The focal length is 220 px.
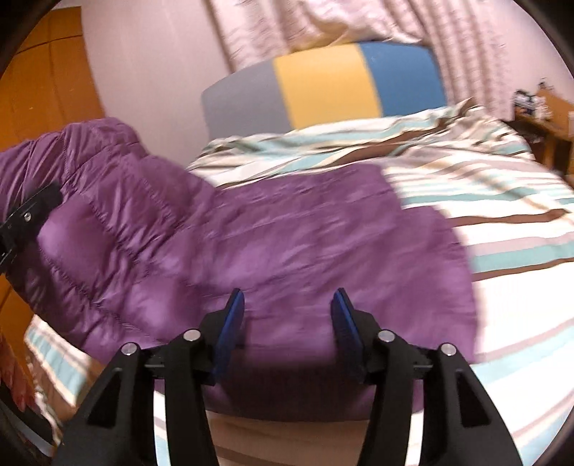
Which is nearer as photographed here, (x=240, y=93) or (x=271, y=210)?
(x=271, y=210)

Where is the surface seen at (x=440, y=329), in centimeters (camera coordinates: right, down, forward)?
(9.1, 5.3, 10.2)

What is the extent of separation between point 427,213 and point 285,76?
87.5 cm

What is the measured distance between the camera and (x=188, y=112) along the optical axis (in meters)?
1.109

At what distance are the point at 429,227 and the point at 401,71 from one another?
36.90 inches

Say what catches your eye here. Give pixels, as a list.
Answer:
- striped cover (484, 200)

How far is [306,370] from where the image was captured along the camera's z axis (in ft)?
0.325

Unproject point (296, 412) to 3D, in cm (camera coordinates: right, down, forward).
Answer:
(0.5, 9.0, 9.0)

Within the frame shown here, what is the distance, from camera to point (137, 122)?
3.744ft

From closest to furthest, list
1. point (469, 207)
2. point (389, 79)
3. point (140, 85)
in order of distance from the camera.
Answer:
point (469, 207), point (389, 79), point (140, 85)

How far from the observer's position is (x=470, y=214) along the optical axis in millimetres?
201

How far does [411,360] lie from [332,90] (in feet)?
3.136

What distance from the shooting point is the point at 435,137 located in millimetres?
604

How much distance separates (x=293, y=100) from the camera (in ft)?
2.570

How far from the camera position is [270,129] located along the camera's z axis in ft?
2.794

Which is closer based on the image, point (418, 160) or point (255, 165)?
point (418, 160)

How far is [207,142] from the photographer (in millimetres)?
1232

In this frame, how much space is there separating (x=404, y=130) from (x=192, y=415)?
931 millimetres
